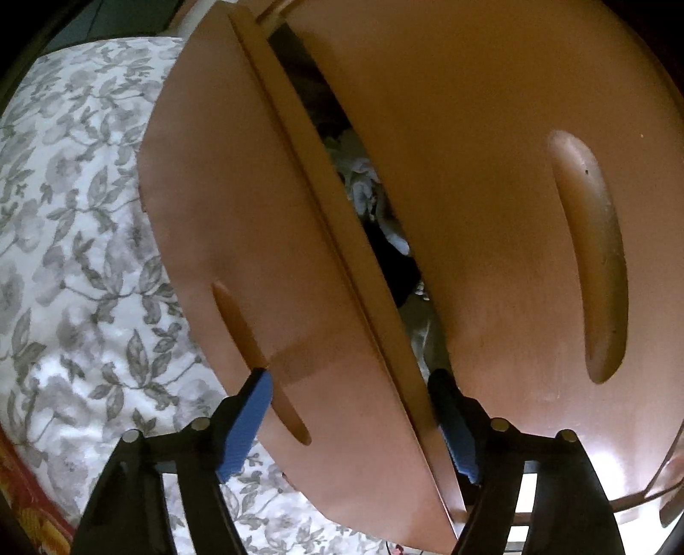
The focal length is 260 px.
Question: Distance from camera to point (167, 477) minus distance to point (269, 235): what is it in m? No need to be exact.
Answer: 0.10

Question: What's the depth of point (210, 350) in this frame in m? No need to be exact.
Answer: 0.17

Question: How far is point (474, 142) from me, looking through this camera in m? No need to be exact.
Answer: 0.07

